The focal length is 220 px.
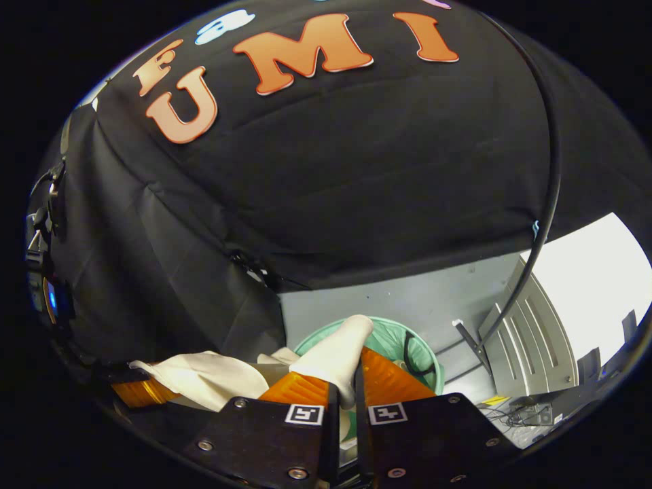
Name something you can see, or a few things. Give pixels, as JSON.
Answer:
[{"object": "green hamper", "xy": [419, 353]}, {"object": "black pole", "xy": [551, 204]}, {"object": "grey slatted panel", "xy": [534, 346]}]

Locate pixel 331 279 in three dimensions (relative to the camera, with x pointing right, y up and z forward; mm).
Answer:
(29, -206, 1111)

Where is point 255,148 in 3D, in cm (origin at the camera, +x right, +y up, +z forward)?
(-23.8, 36.1, 62.8)

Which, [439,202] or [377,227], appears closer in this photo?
[439,202]

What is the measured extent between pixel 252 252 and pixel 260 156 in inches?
23.13

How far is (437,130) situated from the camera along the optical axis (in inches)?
20.12

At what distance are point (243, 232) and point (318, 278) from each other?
0.467 m

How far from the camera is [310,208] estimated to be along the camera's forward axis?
30.88 inches

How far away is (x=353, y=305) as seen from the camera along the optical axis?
42.16 inches

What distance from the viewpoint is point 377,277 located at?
3.399 ft

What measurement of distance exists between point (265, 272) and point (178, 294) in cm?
51.3

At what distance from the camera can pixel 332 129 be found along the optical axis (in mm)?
561

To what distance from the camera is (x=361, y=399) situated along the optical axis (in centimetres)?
7.5

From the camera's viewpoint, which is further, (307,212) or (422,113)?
(307,212)

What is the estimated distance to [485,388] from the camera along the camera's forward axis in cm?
49.8

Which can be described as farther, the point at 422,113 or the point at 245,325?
the point at 245,325

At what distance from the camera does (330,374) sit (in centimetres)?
9.7

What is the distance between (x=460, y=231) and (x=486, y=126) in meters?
0.489
